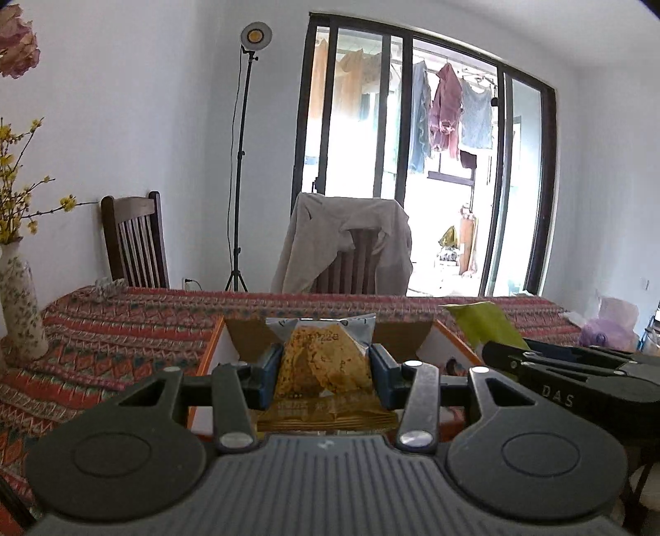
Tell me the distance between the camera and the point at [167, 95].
3.4 feet.
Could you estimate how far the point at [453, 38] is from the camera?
5.7 feet.
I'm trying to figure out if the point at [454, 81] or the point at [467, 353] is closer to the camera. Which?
The point at [467, 353].
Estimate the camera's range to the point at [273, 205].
6.4 feet.
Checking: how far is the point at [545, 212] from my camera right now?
7.7 feet.
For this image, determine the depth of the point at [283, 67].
5.6 feet.
